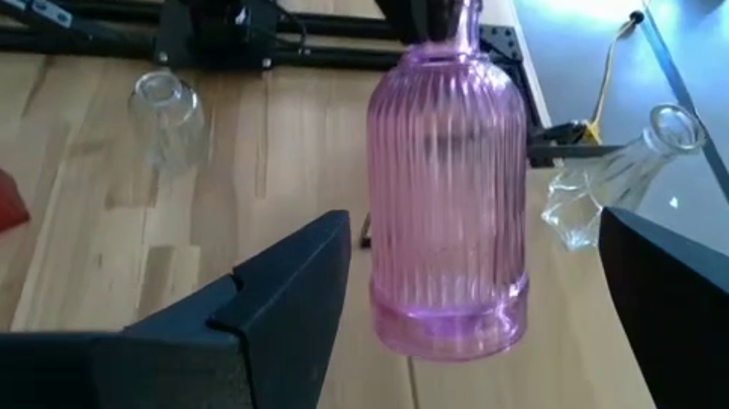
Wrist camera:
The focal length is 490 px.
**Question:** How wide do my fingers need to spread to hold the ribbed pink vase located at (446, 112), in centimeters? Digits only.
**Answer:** 5.5

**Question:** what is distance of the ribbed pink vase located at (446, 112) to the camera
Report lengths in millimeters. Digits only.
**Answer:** 162

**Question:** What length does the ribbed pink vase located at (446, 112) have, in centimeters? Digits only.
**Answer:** 12.6

